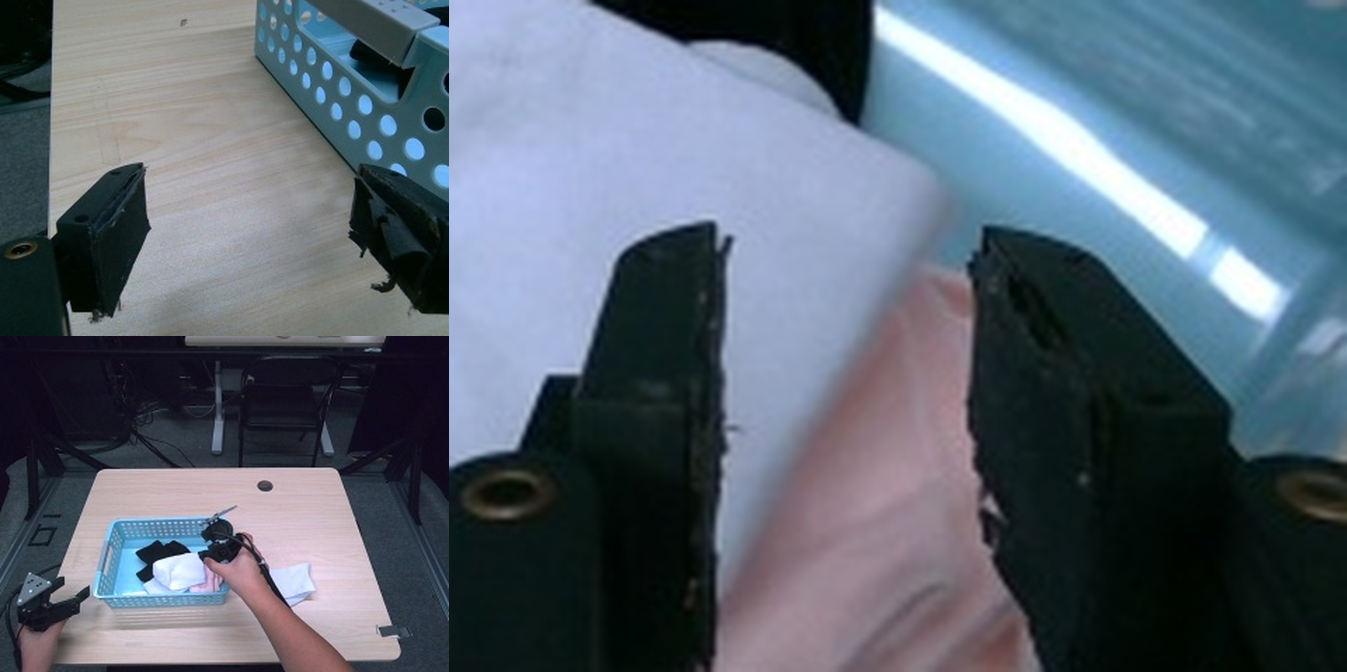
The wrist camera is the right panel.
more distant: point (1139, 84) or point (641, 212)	Point (1139, 84)
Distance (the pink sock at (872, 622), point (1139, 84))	10.8 centimetres
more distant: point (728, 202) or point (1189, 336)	Point (1189, 336)
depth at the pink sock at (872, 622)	15.9 centimetres
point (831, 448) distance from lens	16.7 centimetres
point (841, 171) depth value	16.0 centimetres
